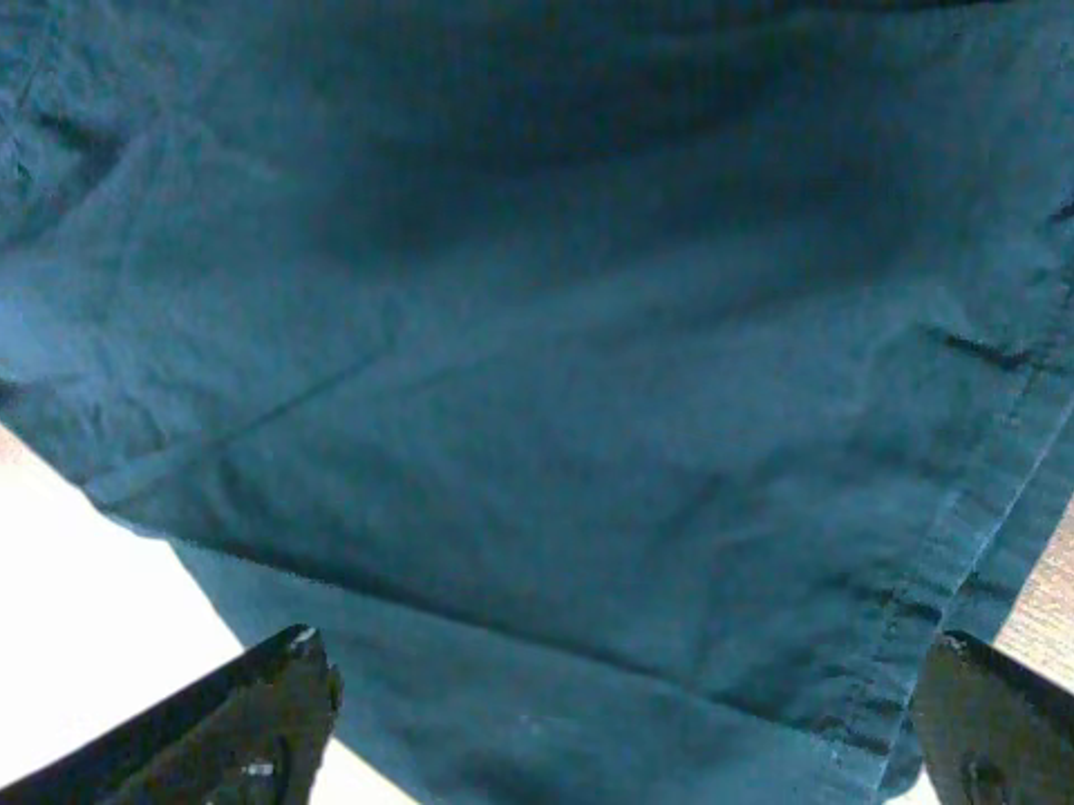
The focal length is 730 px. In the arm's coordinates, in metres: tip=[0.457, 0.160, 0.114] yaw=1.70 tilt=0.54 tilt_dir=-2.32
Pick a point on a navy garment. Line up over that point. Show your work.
Navy garment: at (573, 323)
Where the gripper would land: (779, 513)
Gap right in the image: about -0.063 m
Gap up in the image: about 0.057 m
Image right, in the arm's axes = (cos(yaw), sin(yaw)) = (cos(1.70), sin(1.70)) = (-0.129, 0.992)
Image up, in the arm's axes = (-sin(yaw), cos(yaw)) = (-0.992, -0.129)
Move = gap right * image right + gap up * image up = -0.063 * (-0.129, 0.992) + 0.057 * (-0.992, -0.129) = (-0.048, -0.070) m
New position = tip + move = (0.457, 0.160) + (-0.048, -0.070) = (0.409, 0.090) m
Length of the move = sqrt((-0.048)^2 + (-0.070)^2) = 0.085 m
Already lined up (within 0.02 m)? 0.085 >= 0.02, so no
